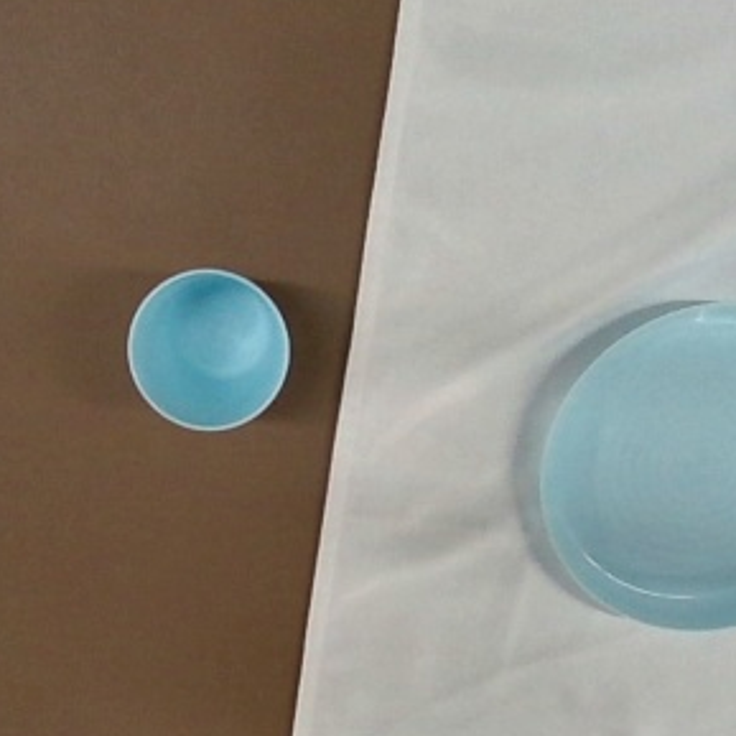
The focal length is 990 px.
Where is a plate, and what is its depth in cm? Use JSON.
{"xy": [716, 449], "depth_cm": 54.4}
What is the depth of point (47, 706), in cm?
61.9
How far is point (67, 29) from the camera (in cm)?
51.1
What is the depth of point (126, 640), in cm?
60.3
